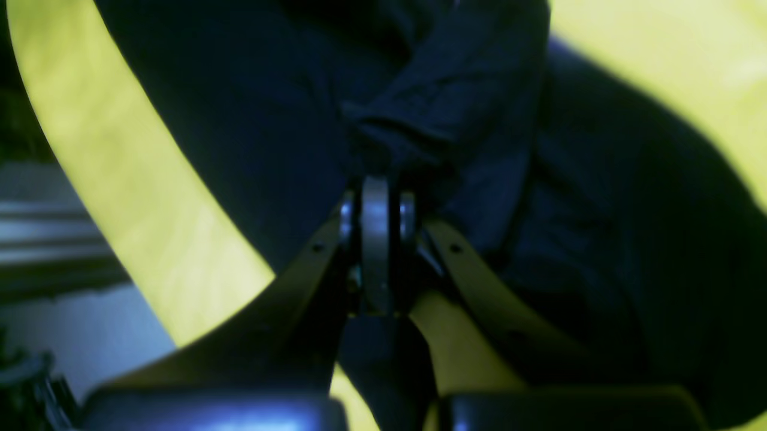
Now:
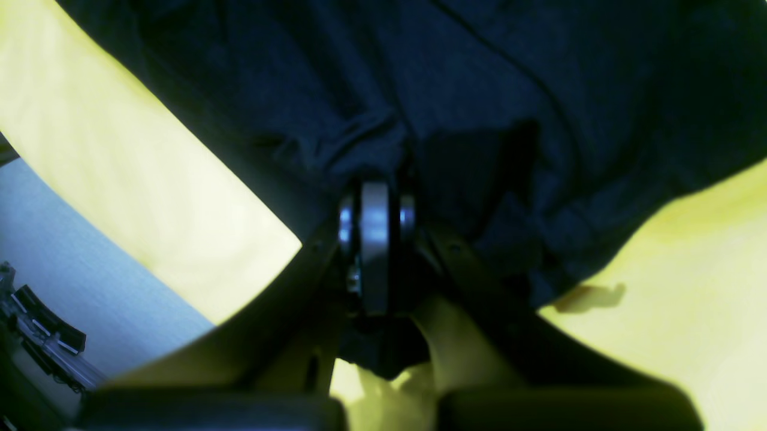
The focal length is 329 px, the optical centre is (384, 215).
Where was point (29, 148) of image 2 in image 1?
[164, 307]
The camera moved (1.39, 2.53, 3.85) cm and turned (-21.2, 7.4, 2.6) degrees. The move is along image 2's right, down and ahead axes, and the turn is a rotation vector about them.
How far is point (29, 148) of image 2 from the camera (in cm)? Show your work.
Match in image 1: (164, 307)
Lens distortion: too large to triangulate
Estimated depth ≈ 17.6 cm
